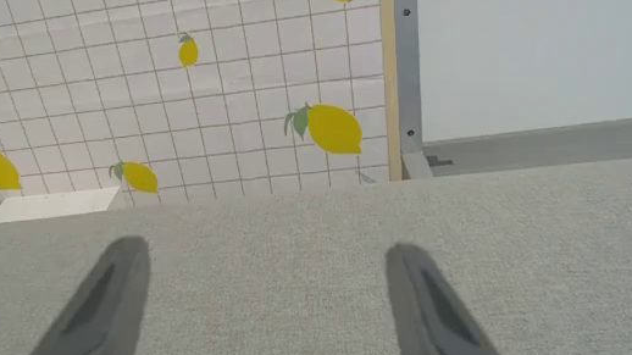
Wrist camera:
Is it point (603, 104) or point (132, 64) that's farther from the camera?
point (603, 104)
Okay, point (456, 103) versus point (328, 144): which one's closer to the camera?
point (328, 144)
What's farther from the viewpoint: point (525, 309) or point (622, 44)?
point (622, 44)
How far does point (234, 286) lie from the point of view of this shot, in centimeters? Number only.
33.9
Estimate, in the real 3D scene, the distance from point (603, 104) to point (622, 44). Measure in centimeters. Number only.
10.0
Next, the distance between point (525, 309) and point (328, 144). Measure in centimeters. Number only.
61.6
